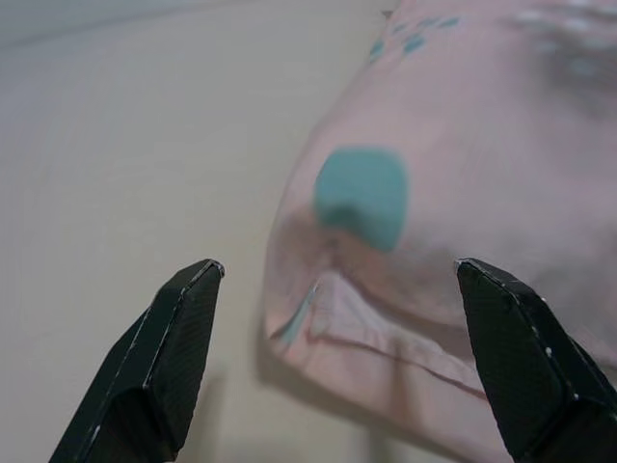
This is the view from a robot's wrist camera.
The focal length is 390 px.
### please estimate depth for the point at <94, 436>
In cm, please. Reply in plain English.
The camera sees the point at <94, 436> at a depth of 6.1 cm.

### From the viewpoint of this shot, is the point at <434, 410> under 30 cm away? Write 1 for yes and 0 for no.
1

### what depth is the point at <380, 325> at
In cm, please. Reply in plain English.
The distance from the camera to the point at <380, 325> is 19.0 cm.

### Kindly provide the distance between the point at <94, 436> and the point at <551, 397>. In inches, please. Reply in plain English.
The segment joining the point at <94, 436> and the point at <551, 397> has a length of 3.0 in.

